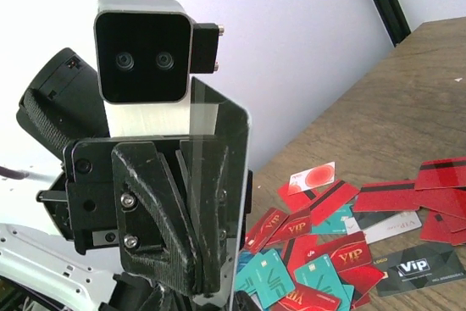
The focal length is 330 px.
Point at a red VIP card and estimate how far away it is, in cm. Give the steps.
Pixel: (380, 197)
Edge pixels: (358, 196), (413, 196)
Apparent size = 413 - 358 = 55 px
Real size ≈ 7.2 cm
Distance = focal length × real size / apparent size = 330 × 7.2 / 55 = 43.2 cm
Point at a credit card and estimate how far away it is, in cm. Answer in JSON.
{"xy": [429, 264], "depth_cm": 35.7}
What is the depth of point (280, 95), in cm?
75.0
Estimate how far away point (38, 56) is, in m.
0.596
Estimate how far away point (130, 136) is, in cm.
17.7
